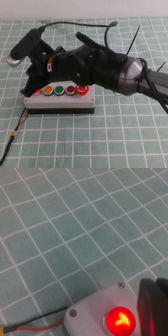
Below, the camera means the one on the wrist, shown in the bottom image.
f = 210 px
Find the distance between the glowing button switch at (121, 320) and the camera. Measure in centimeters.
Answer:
18.1 centimeters
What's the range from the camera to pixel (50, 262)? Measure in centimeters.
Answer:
28.3 centimeters
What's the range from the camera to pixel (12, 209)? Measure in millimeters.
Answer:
318 millimeters
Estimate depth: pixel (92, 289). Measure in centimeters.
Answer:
27.1 centimeters
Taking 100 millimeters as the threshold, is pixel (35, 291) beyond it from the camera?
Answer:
Yes
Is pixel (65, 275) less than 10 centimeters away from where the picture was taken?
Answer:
No
